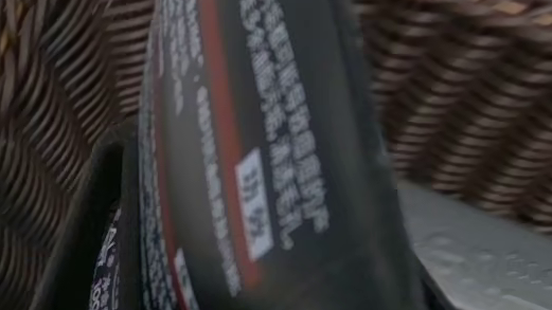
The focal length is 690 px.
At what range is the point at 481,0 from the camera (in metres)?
0.209

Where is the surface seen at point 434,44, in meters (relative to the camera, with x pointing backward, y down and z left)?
(-0.223, -0.034, -0.048)

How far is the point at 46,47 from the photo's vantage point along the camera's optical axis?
18.9 centimetres

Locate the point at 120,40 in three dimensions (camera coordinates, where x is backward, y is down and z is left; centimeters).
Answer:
(-22.7, -3.9, 5.3)

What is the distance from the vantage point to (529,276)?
0.212 meters

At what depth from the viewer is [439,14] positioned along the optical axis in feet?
0.699

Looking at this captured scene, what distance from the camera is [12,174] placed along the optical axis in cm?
18.4

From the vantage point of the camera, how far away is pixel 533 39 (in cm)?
21.3

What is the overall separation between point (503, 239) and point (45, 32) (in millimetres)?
147

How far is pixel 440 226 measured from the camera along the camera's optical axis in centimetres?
21.3

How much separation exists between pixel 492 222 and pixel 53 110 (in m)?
0.137

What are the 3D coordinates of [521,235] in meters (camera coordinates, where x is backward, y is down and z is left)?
(-0.217, 0.024, -0.071)

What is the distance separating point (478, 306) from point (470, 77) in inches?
2.86

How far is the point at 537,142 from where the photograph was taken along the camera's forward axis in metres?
0.253

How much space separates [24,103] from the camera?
0.185m
